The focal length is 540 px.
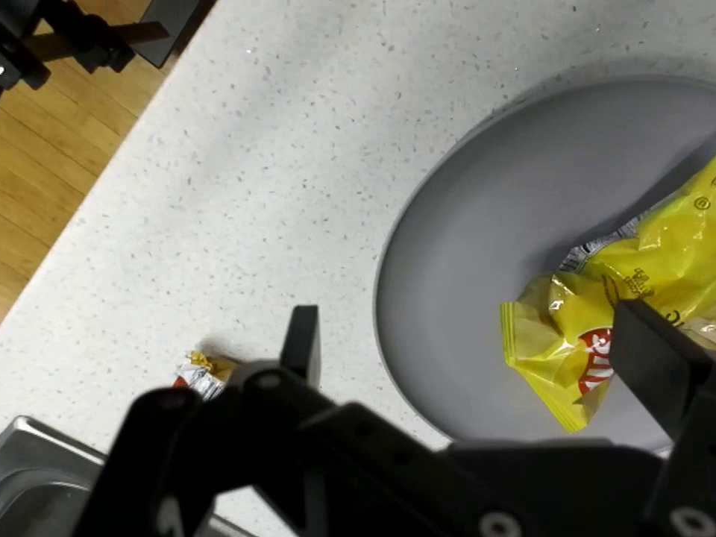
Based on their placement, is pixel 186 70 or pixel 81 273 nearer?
pixel 186 70

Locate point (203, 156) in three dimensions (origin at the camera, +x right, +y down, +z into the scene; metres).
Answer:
(-0.086, -0.063, 0.304)

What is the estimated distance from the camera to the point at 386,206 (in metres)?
0.31

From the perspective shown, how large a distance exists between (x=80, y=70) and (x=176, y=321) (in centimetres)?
101.1

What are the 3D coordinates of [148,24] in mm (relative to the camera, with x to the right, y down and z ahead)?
(-194, -225, 503)

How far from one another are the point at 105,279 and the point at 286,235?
0.12 m

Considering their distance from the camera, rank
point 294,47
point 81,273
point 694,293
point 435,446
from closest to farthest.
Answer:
1. point 694,293
2. point 294,47
3. point 81,273
4. point 435,446

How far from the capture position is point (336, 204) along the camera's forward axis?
0.32 m

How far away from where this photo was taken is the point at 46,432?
1.337 feet

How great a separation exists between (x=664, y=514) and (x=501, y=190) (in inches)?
9.82

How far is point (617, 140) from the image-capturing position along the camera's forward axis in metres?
0.29

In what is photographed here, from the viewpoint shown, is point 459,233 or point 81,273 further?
point 81,273

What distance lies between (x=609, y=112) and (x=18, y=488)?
50.7 cm

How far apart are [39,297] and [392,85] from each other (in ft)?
0.85

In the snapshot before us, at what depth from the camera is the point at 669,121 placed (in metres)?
0.28

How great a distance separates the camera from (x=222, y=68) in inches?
11.08

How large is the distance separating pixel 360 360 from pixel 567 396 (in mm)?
133

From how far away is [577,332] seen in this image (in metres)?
0.29

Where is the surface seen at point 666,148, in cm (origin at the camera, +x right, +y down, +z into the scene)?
(16.5, -6.4, 28.9)

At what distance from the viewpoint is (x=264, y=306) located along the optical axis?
0.35m

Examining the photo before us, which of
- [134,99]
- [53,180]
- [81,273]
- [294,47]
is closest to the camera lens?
[294,47]

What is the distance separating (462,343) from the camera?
0.35 meters

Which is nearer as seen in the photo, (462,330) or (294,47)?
(294,47)
